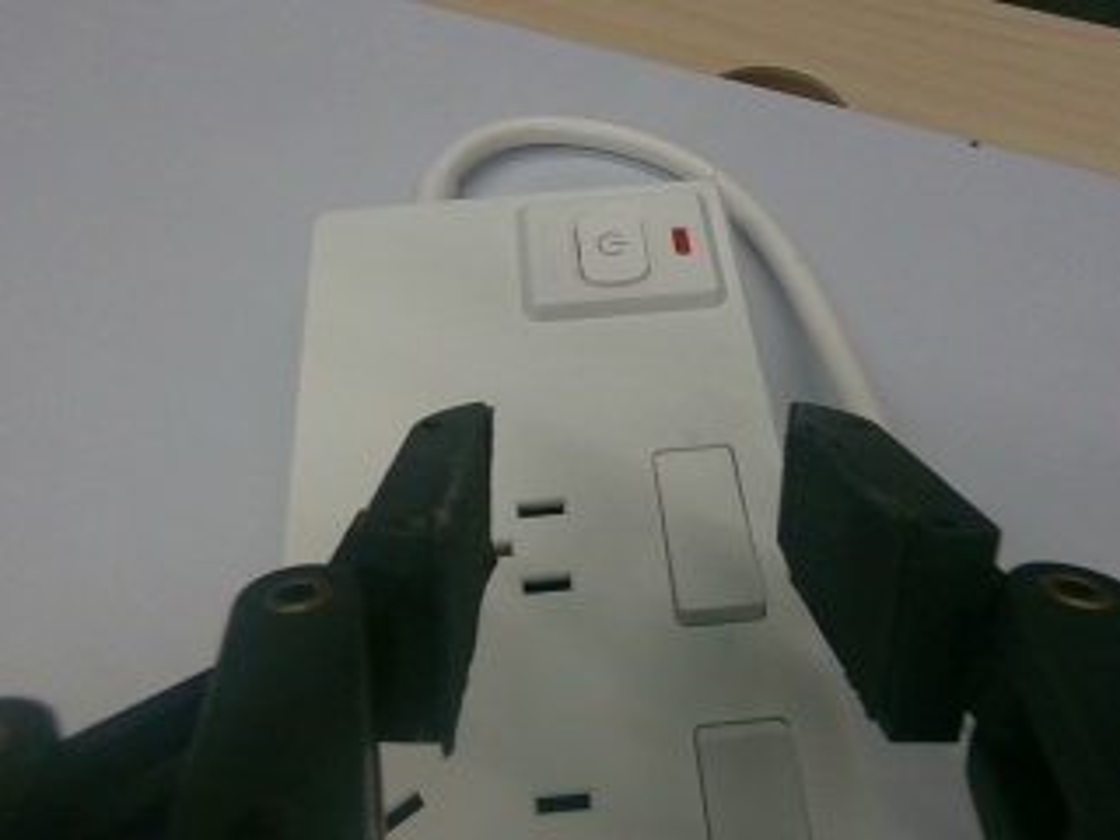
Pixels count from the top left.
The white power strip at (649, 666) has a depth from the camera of 11.3 cm.
